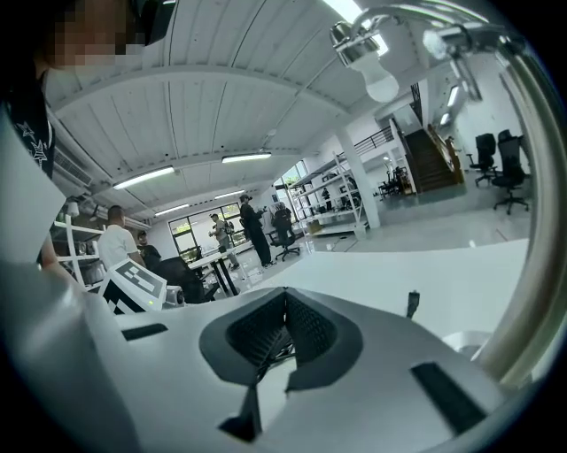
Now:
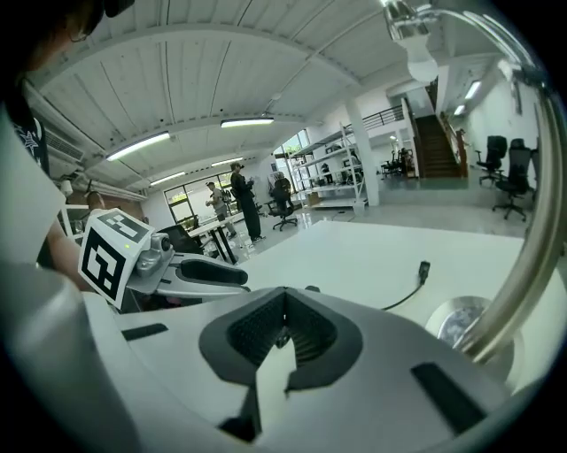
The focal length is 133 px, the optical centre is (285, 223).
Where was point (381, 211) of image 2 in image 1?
[383, 232]
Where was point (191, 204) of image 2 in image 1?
[195, 235]
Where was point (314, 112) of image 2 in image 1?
[309, 144]
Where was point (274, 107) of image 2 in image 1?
[270, 142]
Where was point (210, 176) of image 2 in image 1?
[213, 208]
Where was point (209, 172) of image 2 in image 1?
[212, 204]
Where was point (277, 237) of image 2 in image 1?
[280, 268]
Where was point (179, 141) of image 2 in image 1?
[183, 175]
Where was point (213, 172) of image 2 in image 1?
[217, 205]
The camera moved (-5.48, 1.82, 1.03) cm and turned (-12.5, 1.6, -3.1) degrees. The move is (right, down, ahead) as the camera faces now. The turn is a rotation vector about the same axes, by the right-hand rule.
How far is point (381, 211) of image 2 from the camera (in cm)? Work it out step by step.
In image 1: (383, 232)
Lens distortion: too large to triangulate
Estimated depth: about 234.1 cm
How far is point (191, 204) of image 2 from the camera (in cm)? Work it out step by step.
In image 1: (195, 235)
Lens distortion: too large to triangulate
Estimated depth: about 465.0 cm
